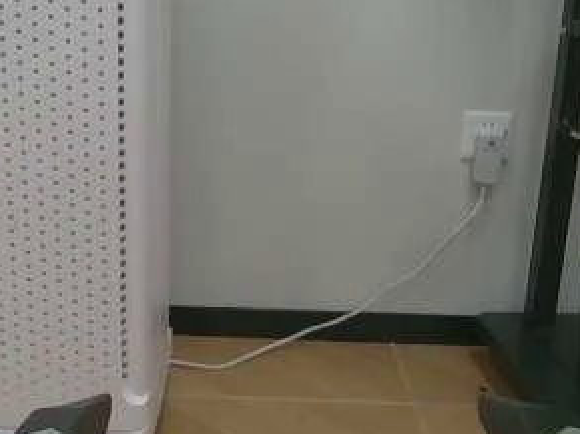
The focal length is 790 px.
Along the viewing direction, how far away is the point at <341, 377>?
approx. 1.33 m

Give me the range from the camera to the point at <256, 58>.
approx. 1.34 m

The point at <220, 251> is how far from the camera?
approx. 1.43 m

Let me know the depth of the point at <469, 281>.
approx. 1.46 m

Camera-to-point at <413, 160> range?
approx. 1.40 m

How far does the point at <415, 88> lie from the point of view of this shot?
approx. 1.36 m

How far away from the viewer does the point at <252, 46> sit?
approx. 1.34 m

